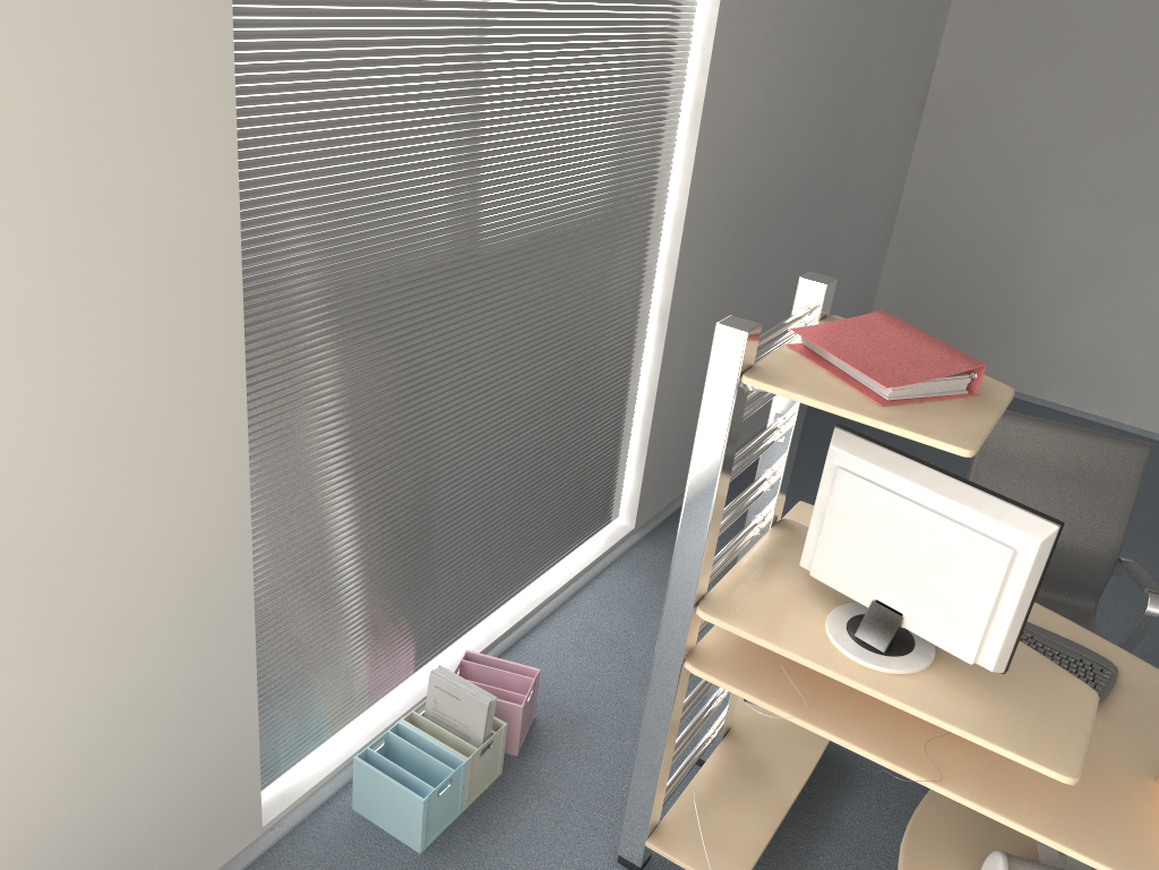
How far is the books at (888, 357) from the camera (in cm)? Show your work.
Opposite edges: (793, 328), (984, 368)
Real size ≈ 41.9 cm
Size in the image = √((984 - 793)² + (368 - 328)²) = 195 px
Focal length ≈ 1000 px
Depth = focal length × real size / size in the image = 1000 × 41.9 / 195 = 214.9 cm
